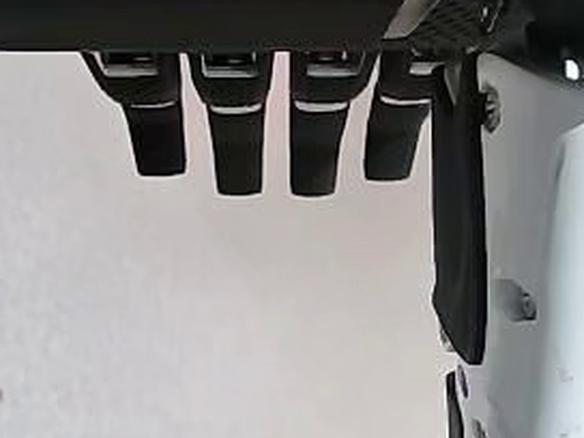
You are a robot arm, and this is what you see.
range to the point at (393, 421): 577 mm
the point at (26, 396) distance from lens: 392 mm
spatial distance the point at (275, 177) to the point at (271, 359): 162 mm
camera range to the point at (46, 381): 402 mm
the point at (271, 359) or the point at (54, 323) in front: the point at (54, 323)
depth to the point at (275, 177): 597 mm
